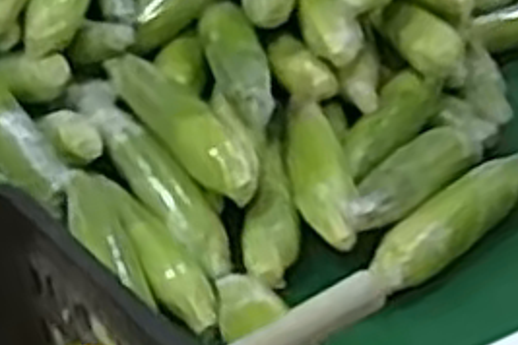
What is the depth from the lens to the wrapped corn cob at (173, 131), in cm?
111.9
